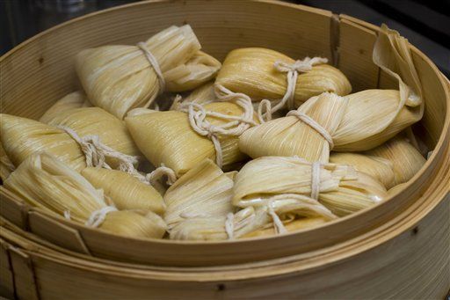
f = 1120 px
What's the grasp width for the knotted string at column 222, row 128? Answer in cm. 5.5cm
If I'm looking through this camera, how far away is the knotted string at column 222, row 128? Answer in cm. 95.1cm
